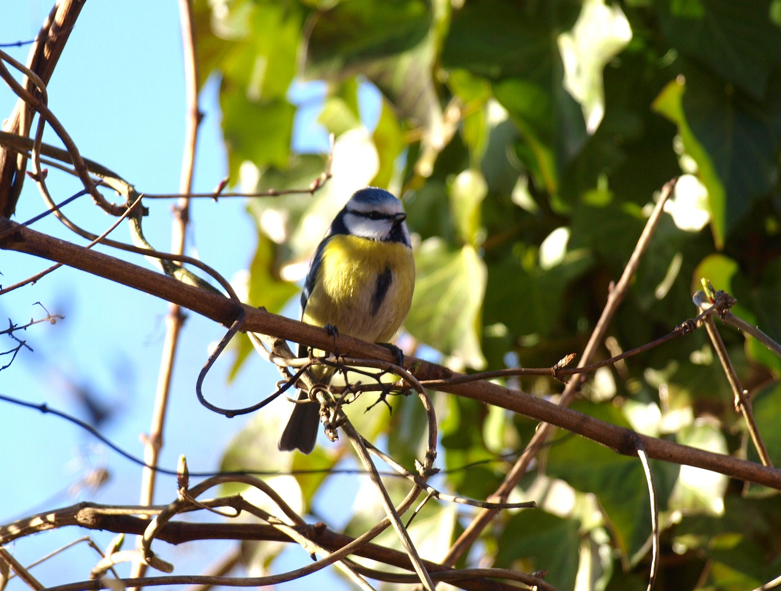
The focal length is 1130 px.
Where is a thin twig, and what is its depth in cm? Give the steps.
Position in the image: (570, 385)
Opposite edges: (452, 563), (676, 179)
Size in the image = sqrt((676 - 452)^2 + (563 - 179)^2) = 445 px
Real size ≈ 16.5 cm
Depth = focal length * real size / size in the image = 1130 * 16.5 / 445 = 41.9 cm
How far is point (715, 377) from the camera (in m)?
0.494
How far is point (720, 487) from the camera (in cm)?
46.5
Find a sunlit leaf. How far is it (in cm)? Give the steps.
Position in the image: (697, 153)
Opposite edges: (668, 84), (722, 244)
Size in the image = sqrt((722 - 668)^2 + (244 - 84)^2) = 169 px
Real size ≈ 7.3 cm
Depth = focal length * real size / size in the image = 1130 * 7.3 / 169 = 48.8 cm
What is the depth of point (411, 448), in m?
0.531
